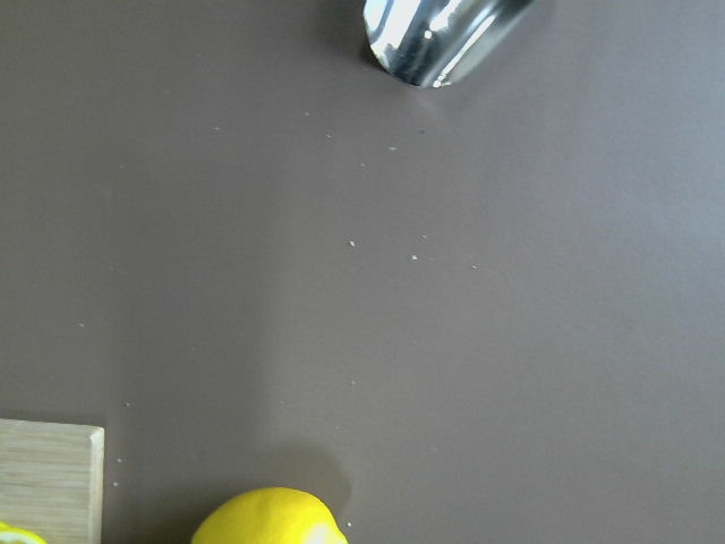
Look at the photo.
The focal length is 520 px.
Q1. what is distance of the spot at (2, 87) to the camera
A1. 30.9 cm.

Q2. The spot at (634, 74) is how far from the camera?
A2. 32.1 cm.

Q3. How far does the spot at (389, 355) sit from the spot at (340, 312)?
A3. 4.1 cm.

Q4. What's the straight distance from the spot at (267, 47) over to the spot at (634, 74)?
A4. 22.4 cm.

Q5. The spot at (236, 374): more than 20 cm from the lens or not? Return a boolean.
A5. True

